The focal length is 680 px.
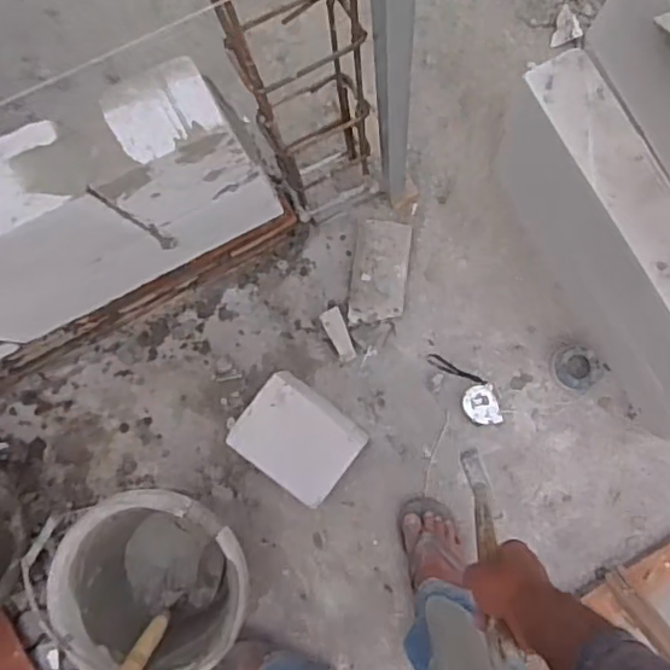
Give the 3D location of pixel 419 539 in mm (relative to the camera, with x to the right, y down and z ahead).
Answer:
(157, 356, 1230)

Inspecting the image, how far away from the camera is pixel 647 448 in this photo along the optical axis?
1.23m

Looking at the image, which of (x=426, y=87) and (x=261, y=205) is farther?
(x=426, y=87)

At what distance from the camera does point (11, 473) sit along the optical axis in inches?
52.72

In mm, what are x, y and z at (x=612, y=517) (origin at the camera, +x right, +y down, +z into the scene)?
(519, 335, 1237)

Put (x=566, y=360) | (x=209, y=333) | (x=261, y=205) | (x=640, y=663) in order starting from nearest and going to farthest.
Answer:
(x=640, y=663)
(x=261, y=205)
(x=566, y=360)
(x=209, y=333)

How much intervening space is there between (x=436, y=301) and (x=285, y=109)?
49.6 centimetres

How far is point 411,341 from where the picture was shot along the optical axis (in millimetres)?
1291

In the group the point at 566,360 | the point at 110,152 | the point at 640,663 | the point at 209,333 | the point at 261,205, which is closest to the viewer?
the point at 640,663

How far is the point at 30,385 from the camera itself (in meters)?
1.35

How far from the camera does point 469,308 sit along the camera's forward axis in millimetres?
1287

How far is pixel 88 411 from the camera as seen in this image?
4.442 ft

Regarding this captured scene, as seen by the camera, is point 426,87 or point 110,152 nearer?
point 110,152

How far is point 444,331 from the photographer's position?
4.235 ft

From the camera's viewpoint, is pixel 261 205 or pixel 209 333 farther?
pixel 209 333

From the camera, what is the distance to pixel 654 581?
1.18 m

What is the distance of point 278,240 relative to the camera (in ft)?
4.20

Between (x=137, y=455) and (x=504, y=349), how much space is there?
71.1cm

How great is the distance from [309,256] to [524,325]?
435 millimetres

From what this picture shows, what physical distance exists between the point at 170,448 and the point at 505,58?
102.1 cm

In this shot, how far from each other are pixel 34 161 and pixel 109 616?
32.71 inches

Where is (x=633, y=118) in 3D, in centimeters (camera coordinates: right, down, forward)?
(41.4, -30.1, 87.1)

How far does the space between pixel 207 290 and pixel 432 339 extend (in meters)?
0.44
